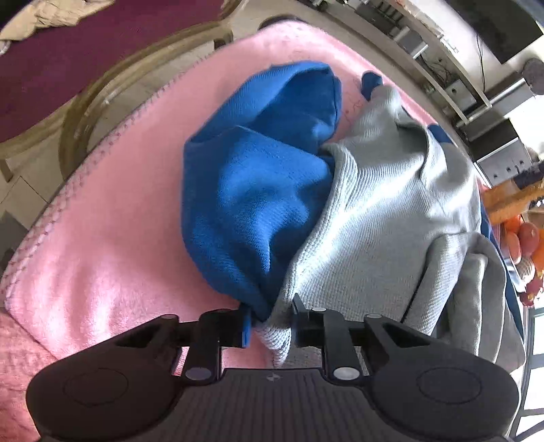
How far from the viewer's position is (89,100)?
0.458 feet

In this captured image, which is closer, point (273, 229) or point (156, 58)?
point (273, 229)

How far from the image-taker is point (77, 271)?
0.414 ft

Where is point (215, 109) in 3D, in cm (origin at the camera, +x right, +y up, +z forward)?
(-5.1, 11.5, 19.5)

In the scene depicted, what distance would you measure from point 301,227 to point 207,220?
5.1 centimetres

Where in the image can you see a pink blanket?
[112,244]

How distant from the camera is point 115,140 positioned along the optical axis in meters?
0.15

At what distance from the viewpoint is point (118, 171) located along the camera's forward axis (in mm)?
151

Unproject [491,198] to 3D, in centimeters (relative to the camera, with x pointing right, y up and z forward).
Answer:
(50.0, 10.3, 42.3)

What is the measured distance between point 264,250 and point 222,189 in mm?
40

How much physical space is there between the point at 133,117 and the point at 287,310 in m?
0.18

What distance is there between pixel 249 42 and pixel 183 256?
0.28 m

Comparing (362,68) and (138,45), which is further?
(362,68)

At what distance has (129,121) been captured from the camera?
0.16m

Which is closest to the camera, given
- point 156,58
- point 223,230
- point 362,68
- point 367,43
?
point 223,230

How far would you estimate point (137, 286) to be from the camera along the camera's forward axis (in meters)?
0.14

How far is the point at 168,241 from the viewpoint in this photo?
6.12 inches

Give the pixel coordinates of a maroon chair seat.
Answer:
(85, 57)

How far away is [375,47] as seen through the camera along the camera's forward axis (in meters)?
1.57
